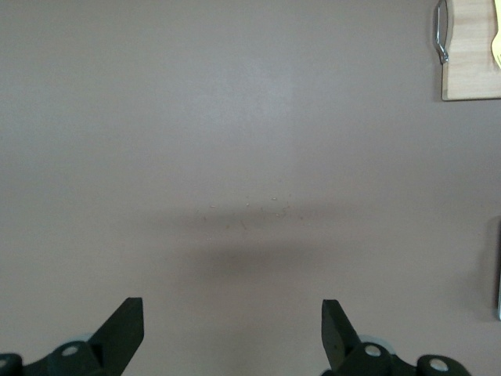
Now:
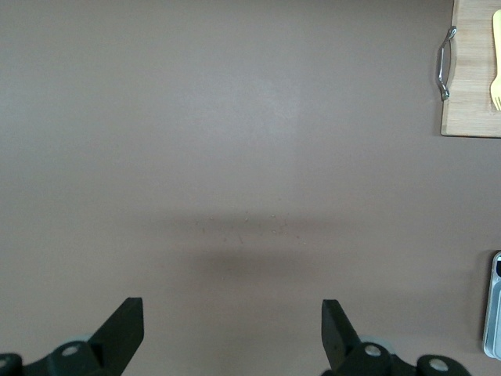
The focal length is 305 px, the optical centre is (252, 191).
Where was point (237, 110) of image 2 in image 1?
[228, 91]
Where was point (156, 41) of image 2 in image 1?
[138, 27]
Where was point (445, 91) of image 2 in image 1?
[443, 53]
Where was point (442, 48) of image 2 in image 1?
[438, 8]
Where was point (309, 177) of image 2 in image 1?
[308, 155]
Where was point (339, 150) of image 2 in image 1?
[337, 125]
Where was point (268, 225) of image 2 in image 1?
[270, 208]
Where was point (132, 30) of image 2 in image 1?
[112, 16]
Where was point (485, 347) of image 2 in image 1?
[500, 315]
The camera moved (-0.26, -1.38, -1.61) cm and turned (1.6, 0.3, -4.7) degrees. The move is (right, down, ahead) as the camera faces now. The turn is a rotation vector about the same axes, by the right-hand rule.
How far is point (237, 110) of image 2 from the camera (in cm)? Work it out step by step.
In image 1: (228, 91)
Lens distortion: small
Without the rotation = (228, 91) rotated by (-1.6, -0.3, 4.7) degrees = (234, 99)
Shift in y = 99 - 110 = -11 px
Pixels from centre = 99 - 191 = -92 px
Depth = (focal length · move down - pixels from centre · move ahead) / shift = (305 · (-1.38) - (-92) · (-1.61)) / (-11) = (-420.9 - 148.12) / (-11) = -569.02 / (-11) = 51.7 cm
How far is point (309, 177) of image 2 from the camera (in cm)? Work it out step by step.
In image 1: (308, 155)
Lens distortion: small
Without the rotation = (308, 155) rotated by (-1.6, -0.3, 4.7) degrees = (309, 168)
Shift in y = 168 - 177 = -9 px, too small to triangulate
Depth ≈ 53.8 cm
